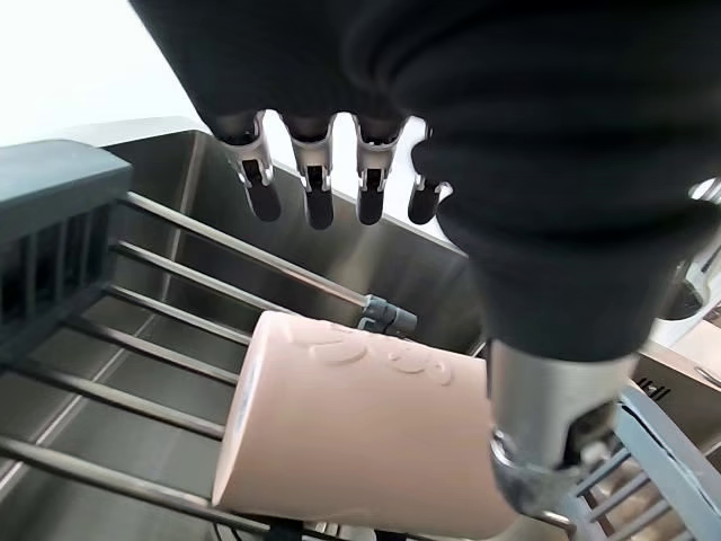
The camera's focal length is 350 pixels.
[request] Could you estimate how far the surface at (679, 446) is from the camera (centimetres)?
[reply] approximately 20.7 cm
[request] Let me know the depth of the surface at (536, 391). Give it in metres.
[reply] approximately 0.065 m
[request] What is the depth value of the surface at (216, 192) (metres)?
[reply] approximately 0.338 m
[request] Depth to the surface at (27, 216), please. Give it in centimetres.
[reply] approximately 14.2 cm
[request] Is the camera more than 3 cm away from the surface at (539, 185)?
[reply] yes
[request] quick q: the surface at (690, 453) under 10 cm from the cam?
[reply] no
